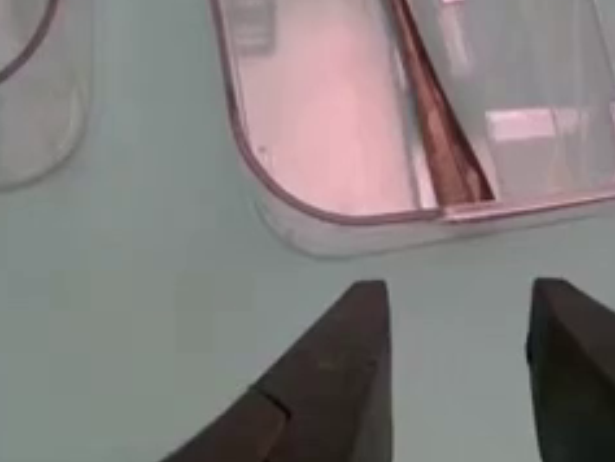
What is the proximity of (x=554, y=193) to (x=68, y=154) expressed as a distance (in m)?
0.17

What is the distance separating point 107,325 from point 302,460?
23.3 centimetres

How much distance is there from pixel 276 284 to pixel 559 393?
0.21 meters

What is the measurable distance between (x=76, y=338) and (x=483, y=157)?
0.510 ft

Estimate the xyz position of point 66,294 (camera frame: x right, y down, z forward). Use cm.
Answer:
(-7.9, 2.1, 29.2)

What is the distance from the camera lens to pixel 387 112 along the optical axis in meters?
0.32

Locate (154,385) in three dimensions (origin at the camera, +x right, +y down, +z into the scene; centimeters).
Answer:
(-4.9, 5.0, 28.7)

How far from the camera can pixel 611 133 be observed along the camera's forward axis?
0.32 meters

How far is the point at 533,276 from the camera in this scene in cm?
30.6

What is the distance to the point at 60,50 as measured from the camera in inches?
12.26

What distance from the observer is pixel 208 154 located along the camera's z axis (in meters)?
0.31

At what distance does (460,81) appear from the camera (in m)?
0.32

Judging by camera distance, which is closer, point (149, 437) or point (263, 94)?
point (149, 437)

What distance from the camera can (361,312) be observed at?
0.326 ft

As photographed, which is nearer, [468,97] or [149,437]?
[149,437]

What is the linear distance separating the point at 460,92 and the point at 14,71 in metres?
0.16

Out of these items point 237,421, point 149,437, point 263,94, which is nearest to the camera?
point 237,421

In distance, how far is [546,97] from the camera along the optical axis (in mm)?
322

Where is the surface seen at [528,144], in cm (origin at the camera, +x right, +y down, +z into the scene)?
(8.3, -3.3, 31.7)

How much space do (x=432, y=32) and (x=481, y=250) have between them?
0.09 m

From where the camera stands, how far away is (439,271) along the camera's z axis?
0.996 ft

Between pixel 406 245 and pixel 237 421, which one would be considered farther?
pixel 406 245

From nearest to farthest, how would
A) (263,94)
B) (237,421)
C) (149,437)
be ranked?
(237,421), (149,437), (263,94)
